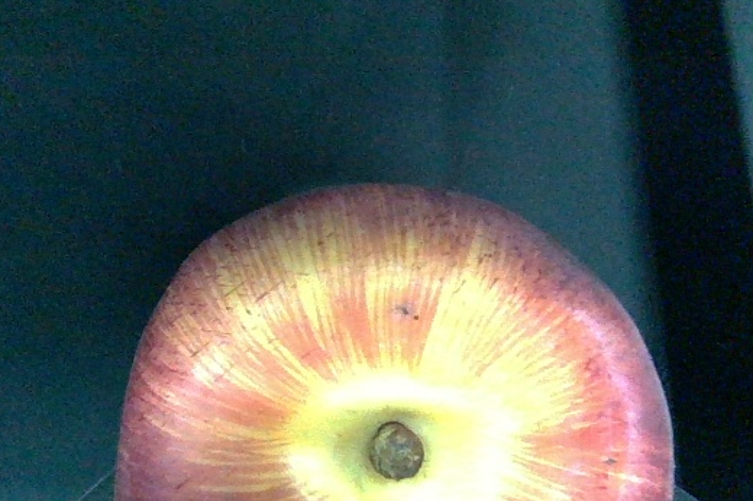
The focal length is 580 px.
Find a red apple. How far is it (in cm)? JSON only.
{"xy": [394, 440], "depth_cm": 6.7}
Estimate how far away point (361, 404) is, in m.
0.07
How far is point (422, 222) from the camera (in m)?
0.07
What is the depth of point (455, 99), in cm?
33.0
